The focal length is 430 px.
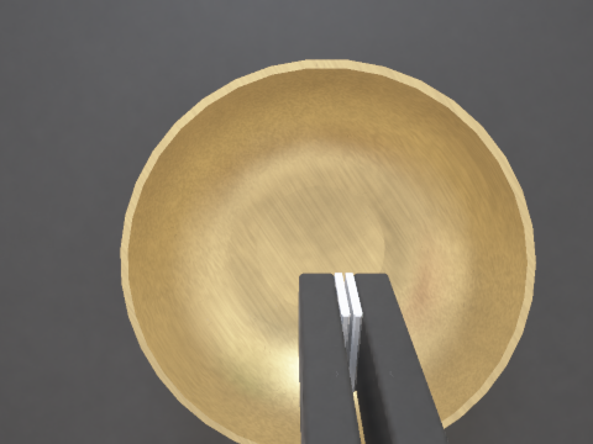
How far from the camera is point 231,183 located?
20.1 cm

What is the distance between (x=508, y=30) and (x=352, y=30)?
0.071m

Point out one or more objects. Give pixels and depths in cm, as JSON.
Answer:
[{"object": "bowl", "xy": [321, 207], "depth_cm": 20.9}]

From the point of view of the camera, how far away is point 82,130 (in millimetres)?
214

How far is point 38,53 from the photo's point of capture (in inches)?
8.26

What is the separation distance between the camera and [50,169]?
0.217 metres

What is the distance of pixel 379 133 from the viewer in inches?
7.43

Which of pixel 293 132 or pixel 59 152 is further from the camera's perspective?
pixel 59 152

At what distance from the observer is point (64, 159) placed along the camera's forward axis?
0.709 ft

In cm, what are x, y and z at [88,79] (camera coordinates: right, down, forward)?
(-10.4, -7.1, 21.0)

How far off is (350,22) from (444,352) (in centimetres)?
15.7

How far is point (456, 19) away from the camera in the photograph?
0.198 meters

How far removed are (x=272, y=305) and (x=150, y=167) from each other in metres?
0.094

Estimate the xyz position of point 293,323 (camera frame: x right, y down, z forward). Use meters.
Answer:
(-0.002, 0.052, 0.216)

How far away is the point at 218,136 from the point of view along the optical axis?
18.1 cm

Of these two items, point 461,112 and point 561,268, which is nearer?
point 461,112

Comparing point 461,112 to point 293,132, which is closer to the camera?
point 461,112

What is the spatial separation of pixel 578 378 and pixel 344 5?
0.712 ft
